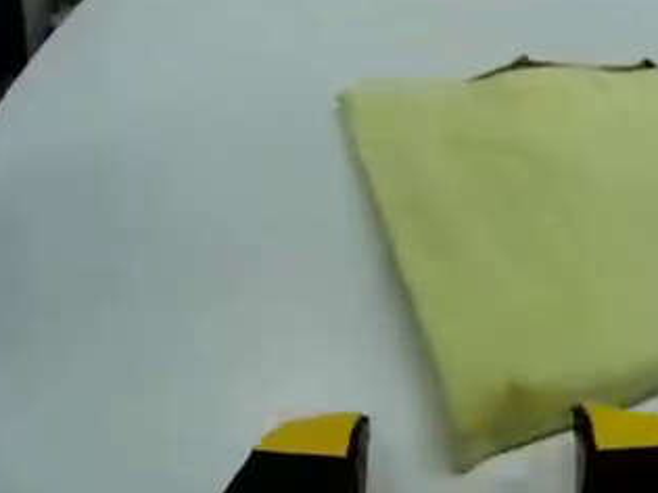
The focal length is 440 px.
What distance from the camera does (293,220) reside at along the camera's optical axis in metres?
0.20

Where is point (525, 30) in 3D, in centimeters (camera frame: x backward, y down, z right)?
(-30.6, -17.8, 15.1)

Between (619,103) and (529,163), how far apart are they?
0.334 ft

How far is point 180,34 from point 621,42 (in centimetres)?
38.8

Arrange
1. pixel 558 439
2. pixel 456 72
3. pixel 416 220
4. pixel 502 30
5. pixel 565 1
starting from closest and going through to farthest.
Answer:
pixel 558 439 → pixel 416 220 → pixel 456 72 → pixel 502 30 → pixel 565 1

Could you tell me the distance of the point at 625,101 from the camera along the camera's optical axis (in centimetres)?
23.2

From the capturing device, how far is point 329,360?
160 mm

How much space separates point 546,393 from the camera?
13.5 cm

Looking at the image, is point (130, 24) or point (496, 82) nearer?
point (496, 82)

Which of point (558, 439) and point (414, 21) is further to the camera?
point (414, 21)

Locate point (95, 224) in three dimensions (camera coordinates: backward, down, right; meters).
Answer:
(-0.214, -0.008, -0.128)

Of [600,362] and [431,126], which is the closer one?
[600,362]

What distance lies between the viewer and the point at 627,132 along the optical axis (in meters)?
0.21

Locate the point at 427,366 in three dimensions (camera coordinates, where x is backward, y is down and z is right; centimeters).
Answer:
(-15.3, 4.3, 3.3)

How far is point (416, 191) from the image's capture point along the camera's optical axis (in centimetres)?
20.0

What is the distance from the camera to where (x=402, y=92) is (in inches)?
9.64

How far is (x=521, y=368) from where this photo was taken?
0.14 metres

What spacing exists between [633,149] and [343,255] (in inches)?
6.92

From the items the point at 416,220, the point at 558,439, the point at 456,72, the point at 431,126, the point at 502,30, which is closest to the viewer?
the point at 558,439

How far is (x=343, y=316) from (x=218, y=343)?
5.1cm

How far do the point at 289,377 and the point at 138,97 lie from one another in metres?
0.23

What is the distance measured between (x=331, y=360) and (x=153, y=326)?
0.253ft

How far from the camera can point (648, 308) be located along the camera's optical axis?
0.15 metres
